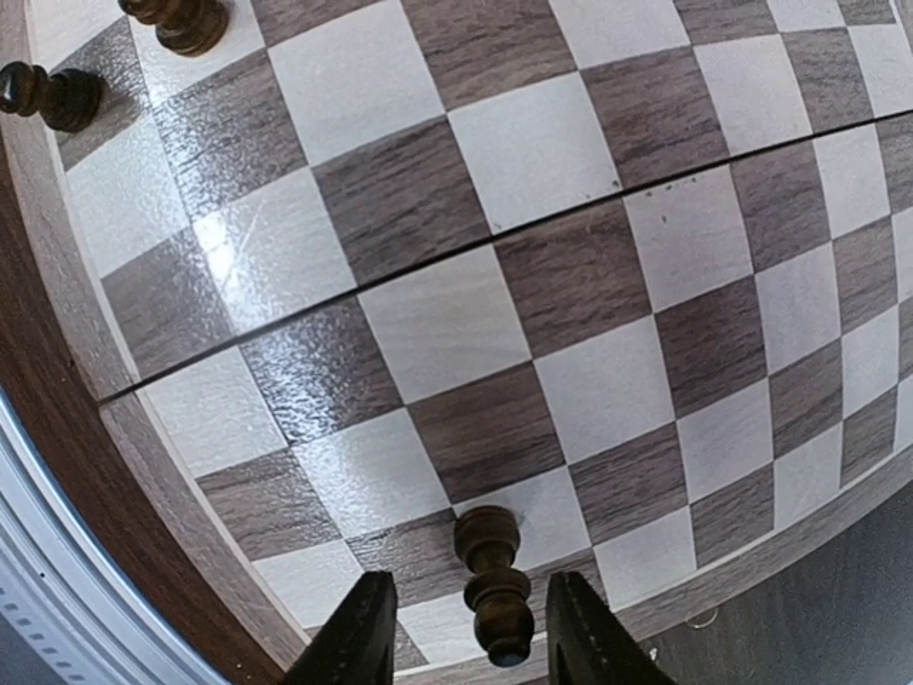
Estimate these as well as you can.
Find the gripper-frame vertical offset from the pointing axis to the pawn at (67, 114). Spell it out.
Up: one hundred four millimetres
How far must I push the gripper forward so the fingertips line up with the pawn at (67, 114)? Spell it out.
Thirty millimetres
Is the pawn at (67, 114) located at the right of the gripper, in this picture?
No
